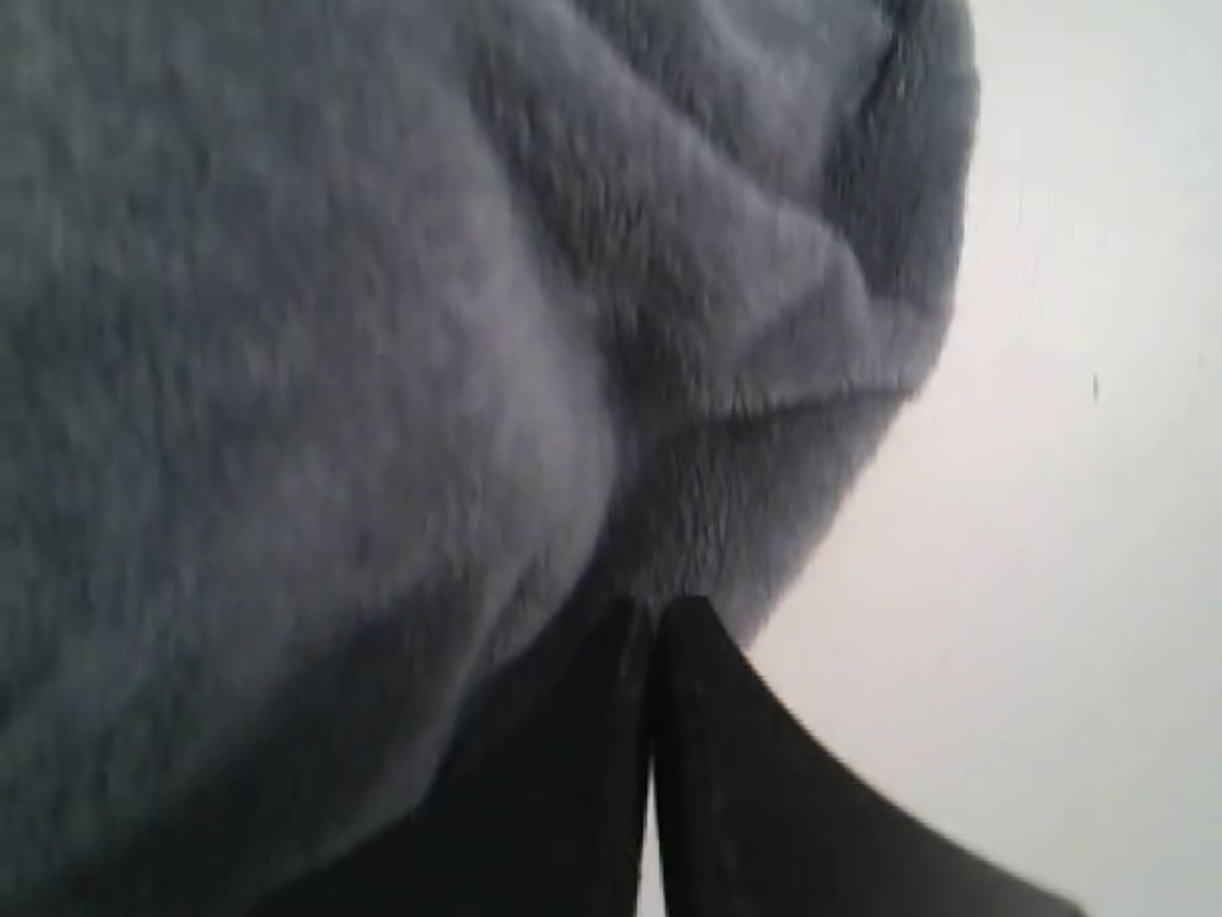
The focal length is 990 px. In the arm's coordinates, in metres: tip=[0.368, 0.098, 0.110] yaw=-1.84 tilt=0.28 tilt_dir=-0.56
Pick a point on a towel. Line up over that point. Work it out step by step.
Towel: at (362, 403)
Where the gripper would land: (607, 563)
Gap right in the picture ≈ -0.038 m
Gap up in the picture ≈ 0.036 m
Picture right, in the arm's axes = (cos(yaw), sin(yaw)) = (cos(-1.84), sin(-1.84)) = (-0.266, -0.964)
Picture up, in the arm's axes = (-sin(yaw), cos(yaw)) = (0.964, -0.266)
Move = gap right * picture right + gap up * picture up = -0.038 * (-0.266, -0.964) + 0.036 * (0.964, -0.266) = (0.045, 0.027) m
New position = tip + move = (0.368, 0.098) + (0.045, 0.027) = (0.413, 0.125) m
Length of the move = sqrt(0.045^2 + 0.027^2) = 0.052 m
Already lined up (within 0.02 m)? 0.052 >= 0.02, so no
